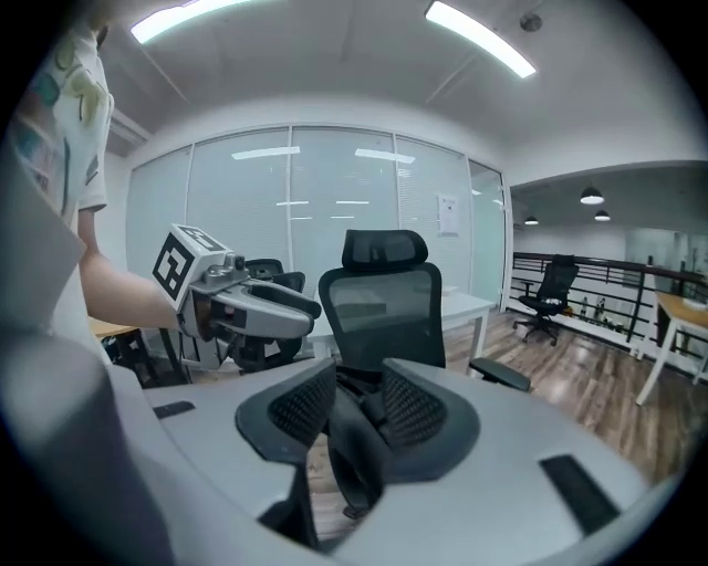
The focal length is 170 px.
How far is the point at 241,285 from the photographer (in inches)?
6.75

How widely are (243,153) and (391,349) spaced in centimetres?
204.0

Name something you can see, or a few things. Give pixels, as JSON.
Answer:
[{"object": "glass wall", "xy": [278, 211]}]

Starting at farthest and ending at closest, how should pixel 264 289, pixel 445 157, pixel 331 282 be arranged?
pixel 445 157
pixel 331 282
pixel 264 289

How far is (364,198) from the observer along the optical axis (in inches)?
60.62

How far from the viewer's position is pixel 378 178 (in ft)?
5.058

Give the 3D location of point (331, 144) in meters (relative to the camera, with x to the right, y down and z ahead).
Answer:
(-0.287, -1.348, 1.376)

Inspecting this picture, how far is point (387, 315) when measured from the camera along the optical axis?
621 millimetres

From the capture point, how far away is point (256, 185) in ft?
4.202

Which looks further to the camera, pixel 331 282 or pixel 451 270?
pixel 451 270

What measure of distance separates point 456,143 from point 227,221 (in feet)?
9.410

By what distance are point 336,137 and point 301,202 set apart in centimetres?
79.0

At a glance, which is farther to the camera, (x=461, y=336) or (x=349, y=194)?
(x=461, y=336)

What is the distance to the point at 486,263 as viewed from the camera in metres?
2.118

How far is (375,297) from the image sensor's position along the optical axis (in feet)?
2.027

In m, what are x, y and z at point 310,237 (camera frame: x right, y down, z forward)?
(-0.459, -0.393, 1.474)

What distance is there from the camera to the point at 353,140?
141.7 centimetres

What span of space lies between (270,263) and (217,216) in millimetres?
1031
